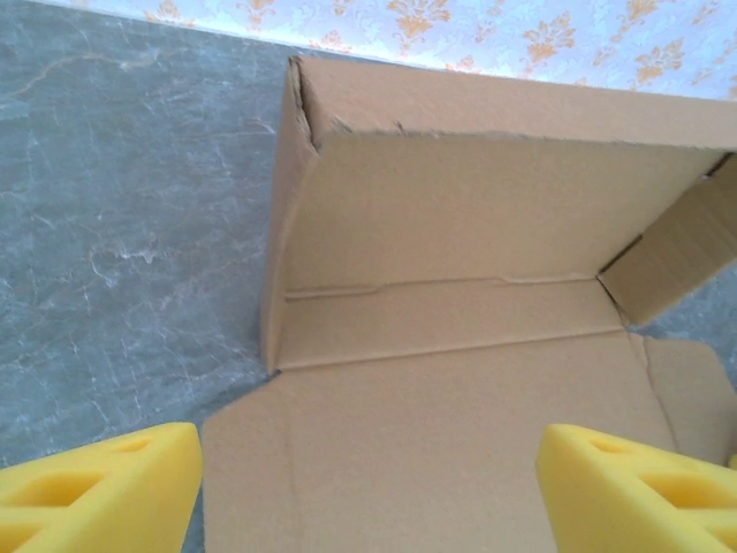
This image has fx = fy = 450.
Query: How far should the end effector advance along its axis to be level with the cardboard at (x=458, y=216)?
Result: 0.174 m forward.
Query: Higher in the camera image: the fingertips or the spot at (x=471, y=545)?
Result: In the camera image, the fingertips appear higher than the spot at (x=471, y=545).
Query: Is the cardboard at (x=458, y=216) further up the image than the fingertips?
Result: Yes.
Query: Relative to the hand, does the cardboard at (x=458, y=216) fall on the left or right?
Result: My answer: right.
